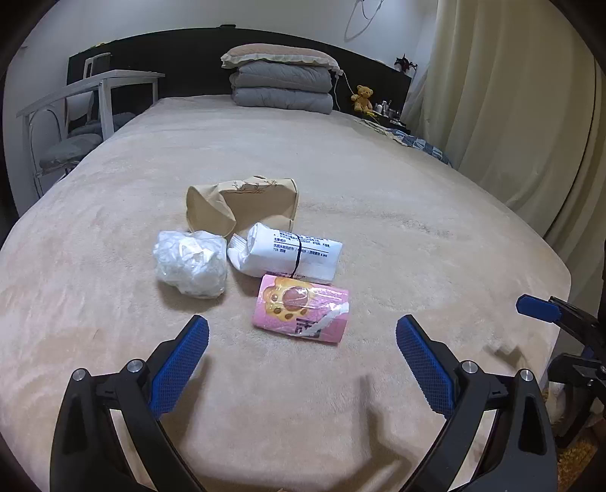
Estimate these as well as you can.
The depth of the spot at x=398, y=159 is 59 centimeters.
Depth-wise, the spot at x=307, y=200 exceeds the spot at x=263, y=214 by 8 centimeters.
Measured from the camera, the spot at x=436, y=360 is 7 centimeters away.
In this image, the depth of the spot at x=203, y=87 is roughly 126 centimeters.
In this image, the spot at x=370, y=370 is behind the spot at x=172, y=348 by roughly 7 centimeters.
